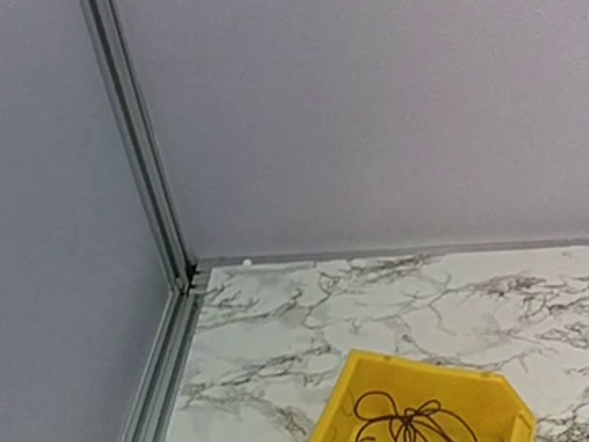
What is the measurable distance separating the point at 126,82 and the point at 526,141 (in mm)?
486

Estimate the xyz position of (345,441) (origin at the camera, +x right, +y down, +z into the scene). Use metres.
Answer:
(0.049, 0.198, 0.471)

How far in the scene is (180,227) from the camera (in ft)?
2.46

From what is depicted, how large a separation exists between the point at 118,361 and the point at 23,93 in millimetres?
314

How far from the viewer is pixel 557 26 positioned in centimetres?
55.9

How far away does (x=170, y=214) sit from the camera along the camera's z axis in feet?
2.39

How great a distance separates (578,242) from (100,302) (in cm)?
61.7

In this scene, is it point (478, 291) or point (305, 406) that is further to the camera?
point (478, 291)

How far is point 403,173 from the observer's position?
68.1 centimetres

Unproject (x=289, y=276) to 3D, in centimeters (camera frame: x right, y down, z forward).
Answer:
(-0.6, 7.1, 71.0)

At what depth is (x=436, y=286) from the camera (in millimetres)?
658

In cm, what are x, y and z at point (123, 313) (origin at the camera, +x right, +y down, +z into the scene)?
(-20.0, 10.8, 61.6)

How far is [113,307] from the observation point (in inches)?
23.21

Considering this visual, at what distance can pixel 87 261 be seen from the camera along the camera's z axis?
0.54 metres

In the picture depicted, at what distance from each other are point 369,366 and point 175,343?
28.2 cm

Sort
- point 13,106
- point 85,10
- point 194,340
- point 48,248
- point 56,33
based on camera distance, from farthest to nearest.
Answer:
point 194,340
point 85,10
point 56,33
point 48,248
point 13,106

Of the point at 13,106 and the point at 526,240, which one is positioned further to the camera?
the point at 526,240

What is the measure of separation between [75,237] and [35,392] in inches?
6.51

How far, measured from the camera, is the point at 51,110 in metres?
0.49

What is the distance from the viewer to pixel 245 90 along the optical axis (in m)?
0.63

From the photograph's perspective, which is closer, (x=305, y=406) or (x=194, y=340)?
(x=305, y=406)

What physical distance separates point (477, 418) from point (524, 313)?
0.19 metres

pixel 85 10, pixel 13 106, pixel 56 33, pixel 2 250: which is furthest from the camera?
pixel 85 10
